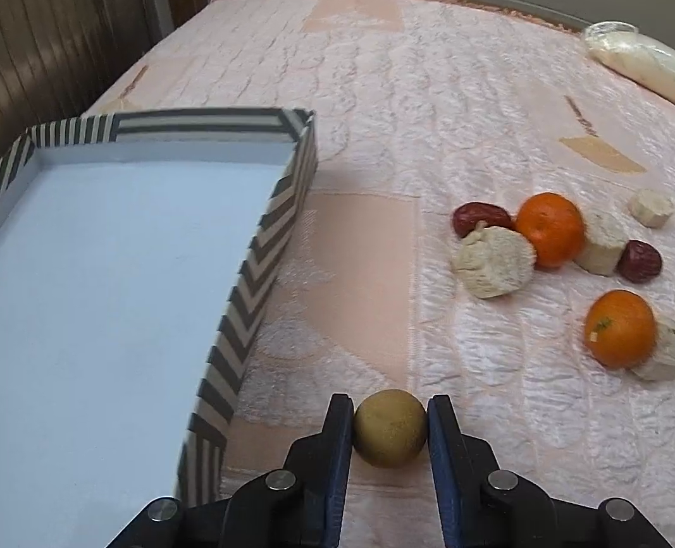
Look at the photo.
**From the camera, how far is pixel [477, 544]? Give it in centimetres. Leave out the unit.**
5.7

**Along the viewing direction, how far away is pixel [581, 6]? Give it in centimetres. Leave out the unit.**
47.0

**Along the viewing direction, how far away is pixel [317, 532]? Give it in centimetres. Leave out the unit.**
6.5

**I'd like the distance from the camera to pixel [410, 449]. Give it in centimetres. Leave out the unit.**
10.4

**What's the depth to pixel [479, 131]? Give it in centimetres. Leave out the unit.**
22.9

